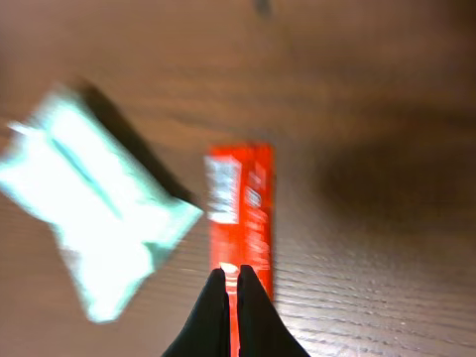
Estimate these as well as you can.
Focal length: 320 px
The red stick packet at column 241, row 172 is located 0.090 meters from the end effector's fingertips.
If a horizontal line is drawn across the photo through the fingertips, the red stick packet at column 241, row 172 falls above it.
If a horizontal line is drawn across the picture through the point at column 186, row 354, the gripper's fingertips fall above it.
